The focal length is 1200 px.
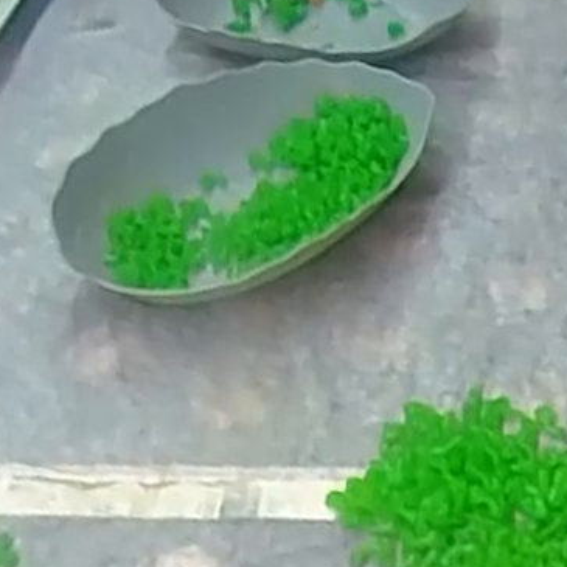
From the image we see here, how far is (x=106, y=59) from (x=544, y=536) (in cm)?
34.8

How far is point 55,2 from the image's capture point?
0.65 meters

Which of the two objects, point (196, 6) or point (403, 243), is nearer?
point (403, 243)

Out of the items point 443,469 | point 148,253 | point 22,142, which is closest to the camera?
point 443,469

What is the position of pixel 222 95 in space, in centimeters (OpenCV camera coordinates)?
(-2.7, -8.5, 53.7)

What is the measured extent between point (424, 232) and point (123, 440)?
149mm

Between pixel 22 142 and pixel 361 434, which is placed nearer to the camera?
pixel 361 434

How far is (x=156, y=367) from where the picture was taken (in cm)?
46.4

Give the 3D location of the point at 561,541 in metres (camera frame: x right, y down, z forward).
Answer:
(0.087, 0.080, 0.381)

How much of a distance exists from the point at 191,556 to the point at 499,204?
19.6cm

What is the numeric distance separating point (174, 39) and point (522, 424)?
0.29m

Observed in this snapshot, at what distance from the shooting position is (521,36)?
580 mm

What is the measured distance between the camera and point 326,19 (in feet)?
2.02

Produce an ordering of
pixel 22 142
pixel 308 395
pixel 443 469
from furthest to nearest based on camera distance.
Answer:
1. pixel 22 142
2. pixel 308 395
3. pixel 443 469

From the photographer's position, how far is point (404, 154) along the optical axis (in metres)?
0.51

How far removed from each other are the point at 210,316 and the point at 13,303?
0.08m

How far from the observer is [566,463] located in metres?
0.40

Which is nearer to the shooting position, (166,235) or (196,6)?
(166,235)

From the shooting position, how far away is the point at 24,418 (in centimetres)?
45.4

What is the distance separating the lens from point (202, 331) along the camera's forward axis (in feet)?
1.55

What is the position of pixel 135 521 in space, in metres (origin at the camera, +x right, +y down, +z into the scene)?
(-0.050, 0.079, 0.417)

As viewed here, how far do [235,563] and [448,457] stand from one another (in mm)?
77

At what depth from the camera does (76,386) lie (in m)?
0.46
